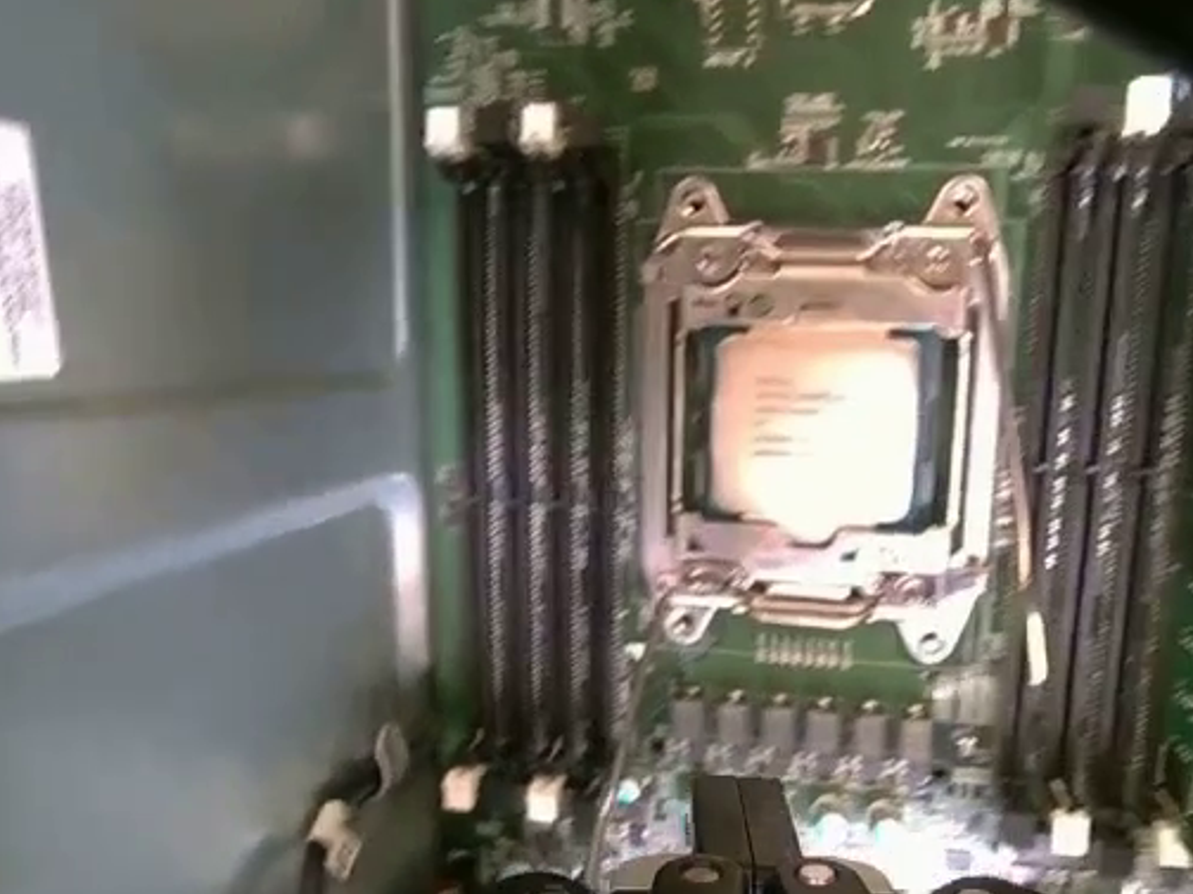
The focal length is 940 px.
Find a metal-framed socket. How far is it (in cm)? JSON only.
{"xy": [824, 264], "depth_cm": 19.2}
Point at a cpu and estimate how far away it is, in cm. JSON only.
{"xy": [819, 425], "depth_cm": 19.6}
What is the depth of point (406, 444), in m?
0.216
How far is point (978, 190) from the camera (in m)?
0.189
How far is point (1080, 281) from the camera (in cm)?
18.7
